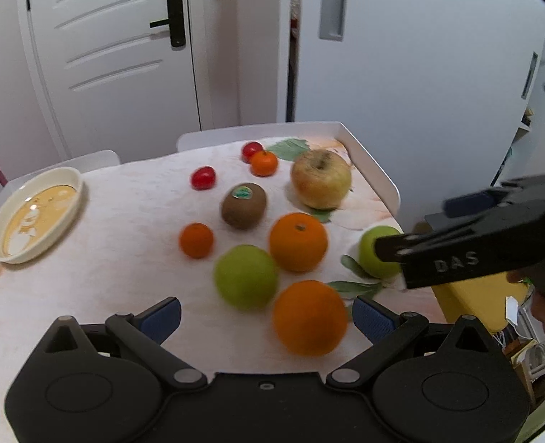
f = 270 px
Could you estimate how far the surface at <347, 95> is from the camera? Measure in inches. Roughly 18.7 in from the viewpoint.
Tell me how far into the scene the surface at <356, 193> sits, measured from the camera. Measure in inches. Roughly 13.8 in.
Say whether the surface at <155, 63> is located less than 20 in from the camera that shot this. No.
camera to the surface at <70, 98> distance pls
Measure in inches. Maybe 36.3 in.
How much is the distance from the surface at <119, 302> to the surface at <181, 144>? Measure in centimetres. approx 26.5 cm
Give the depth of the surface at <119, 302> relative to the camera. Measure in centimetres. Roughly 22.8 cm from the viewpoint.
